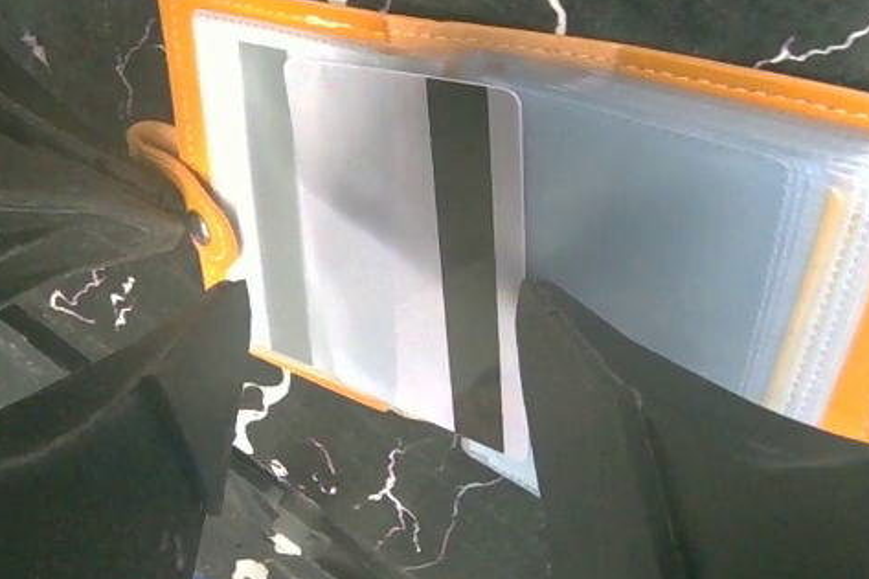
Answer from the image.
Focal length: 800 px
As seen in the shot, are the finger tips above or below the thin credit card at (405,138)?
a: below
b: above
a: below
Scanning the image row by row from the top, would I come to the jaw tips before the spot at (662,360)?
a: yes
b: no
a: yes
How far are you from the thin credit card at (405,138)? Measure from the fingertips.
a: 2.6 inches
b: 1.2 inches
b: 1.2 inches
